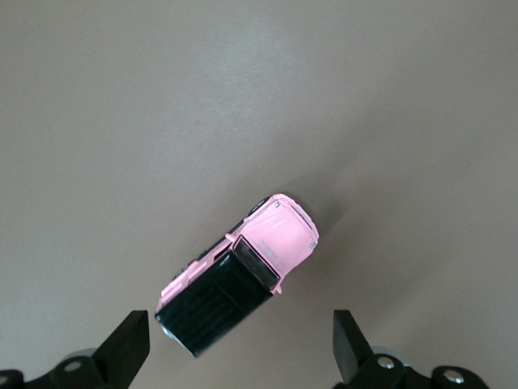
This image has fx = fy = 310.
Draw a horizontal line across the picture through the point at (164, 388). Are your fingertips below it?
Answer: No.
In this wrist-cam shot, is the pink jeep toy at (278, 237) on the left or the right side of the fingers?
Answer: right
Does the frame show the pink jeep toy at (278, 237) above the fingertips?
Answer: Yes.
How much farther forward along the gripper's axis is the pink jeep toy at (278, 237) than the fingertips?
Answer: 6.1 cm.
